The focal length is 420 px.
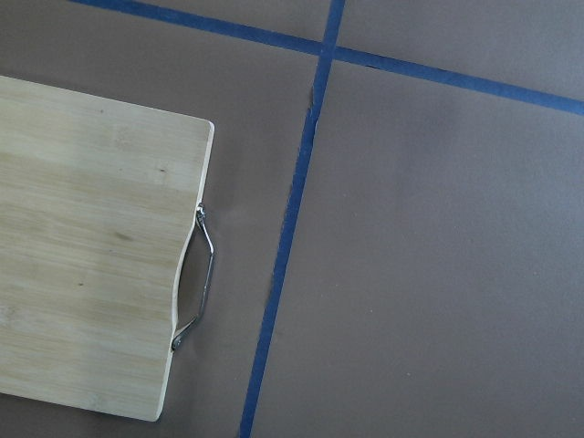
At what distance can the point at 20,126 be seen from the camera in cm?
31.4

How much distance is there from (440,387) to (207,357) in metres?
0.195

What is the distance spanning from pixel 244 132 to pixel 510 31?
0.730 feet

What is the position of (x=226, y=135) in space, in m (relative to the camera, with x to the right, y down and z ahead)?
(-0.052, -0.064, 0.330)

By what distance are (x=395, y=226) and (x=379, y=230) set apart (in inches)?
0.53

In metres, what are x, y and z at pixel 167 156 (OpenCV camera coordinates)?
(-0.095, -0.046, 0.318)

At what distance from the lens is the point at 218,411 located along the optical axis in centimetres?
34.8

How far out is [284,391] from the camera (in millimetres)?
349

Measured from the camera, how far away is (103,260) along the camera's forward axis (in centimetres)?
32.5

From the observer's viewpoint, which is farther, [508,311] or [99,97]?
[508,311]

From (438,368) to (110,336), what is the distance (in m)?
0.267

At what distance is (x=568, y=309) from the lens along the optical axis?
35.0cm

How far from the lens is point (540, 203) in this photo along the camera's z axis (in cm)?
34.1

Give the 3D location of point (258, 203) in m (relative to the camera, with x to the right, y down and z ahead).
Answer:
(-0.027, -0.012, 0.335)

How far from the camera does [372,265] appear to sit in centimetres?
34.2

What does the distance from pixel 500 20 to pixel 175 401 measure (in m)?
0.400

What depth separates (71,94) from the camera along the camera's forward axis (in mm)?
314

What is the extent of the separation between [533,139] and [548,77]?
5.0cm

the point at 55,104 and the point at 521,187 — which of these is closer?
the point at 55,104

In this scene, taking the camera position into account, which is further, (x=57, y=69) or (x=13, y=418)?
(x=13, y=418)

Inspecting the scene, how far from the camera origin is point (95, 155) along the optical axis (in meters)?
0.316
